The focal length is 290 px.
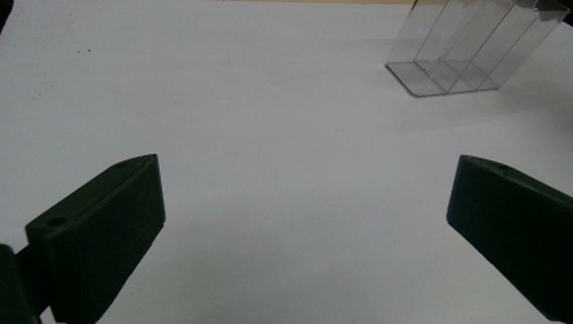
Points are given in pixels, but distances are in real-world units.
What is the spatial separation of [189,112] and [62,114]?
3.37 inches

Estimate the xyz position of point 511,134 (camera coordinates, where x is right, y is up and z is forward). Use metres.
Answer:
(0.219, 0.027, 0.283)

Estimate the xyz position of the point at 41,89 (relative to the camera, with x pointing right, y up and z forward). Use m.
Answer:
(-0.182, 0.054, 0.215)

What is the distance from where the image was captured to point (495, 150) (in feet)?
0.86

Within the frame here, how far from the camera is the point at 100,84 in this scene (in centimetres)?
22.9

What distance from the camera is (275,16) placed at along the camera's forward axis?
1.152 ft

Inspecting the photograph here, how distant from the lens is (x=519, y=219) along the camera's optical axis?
72 millimetres

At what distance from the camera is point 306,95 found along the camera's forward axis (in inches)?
10.46

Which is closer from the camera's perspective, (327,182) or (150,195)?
(150,195)

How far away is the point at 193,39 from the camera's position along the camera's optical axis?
0.29m

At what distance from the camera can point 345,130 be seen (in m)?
0.24

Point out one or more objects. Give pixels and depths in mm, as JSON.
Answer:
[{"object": "organizer", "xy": [465, 46], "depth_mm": 256}]

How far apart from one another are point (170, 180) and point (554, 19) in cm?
35.4

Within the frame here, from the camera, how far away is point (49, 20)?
0.27m

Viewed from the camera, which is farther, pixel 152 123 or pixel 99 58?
pixel 99 58

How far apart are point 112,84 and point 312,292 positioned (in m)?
0.21

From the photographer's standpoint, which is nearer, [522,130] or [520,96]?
[522,130]

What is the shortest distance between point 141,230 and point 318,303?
112mm
